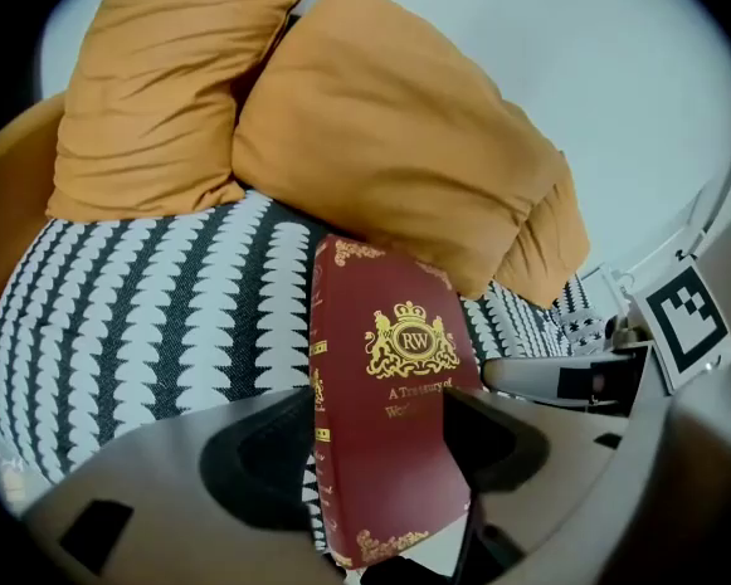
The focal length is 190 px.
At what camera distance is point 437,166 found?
190 millimetres

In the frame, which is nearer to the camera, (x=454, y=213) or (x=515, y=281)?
(x=454, y=213)

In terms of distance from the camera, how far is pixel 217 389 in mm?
123

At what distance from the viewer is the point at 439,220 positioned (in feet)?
0.76

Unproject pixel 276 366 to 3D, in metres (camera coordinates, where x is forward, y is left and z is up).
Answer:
(0.152, 0.078, -0.064)

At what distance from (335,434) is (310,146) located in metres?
0.28

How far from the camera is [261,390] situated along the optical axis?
0.450 ft

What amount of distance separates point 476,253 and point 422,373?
213 mm

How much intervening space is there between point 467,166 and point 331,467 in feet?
1.07

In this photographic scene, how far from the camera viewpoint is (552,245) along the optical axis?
36.4cm

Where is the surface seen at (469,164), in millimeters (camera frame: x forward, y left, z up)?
(188, -125, 159)

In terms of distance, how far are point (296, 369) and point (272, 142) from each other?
26.1cm

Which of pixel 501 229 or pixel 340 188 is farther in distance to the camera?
pixel 501 229

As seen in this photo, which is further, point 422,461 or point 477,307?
point 477,307

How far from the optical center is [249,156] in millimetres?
203

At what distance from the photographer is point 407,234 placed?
0.811 ft

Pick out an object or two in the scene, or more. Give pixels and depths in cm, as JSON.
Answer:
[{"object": "book", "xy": [396, 406], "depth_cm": 13.1}]

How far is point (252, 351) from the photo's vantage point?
14.9 cm
